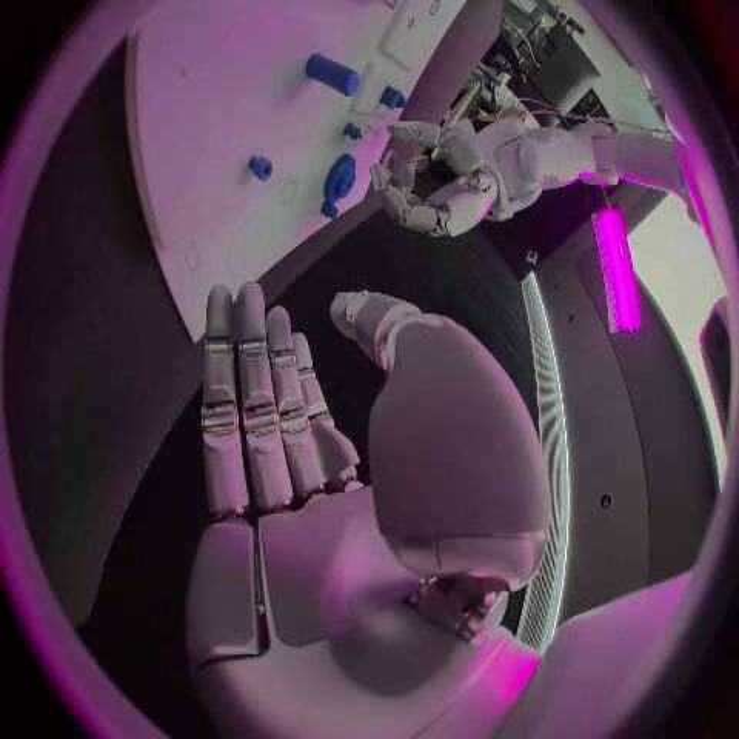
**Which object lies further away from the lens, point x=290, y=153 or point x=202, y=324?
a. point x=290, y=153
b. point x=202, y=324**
b.

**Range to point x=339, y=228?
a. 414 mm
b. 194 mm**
a.

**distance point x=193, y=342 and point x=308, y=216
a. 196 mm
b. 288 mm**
a.

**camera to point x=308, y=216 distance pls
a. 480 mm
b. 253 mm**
b.

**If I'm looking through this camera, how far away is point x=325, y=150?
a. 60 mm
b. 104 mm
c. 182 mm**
c.

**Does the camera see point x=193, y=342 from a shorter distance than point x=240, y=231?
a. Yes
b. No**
b.

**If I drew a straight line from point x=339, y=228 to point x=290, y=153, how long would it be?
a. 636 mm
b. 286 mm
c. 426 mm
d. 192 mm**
b.

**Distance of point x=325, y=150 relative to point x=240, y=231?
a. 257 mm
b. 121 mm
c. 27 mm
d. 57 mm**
b.

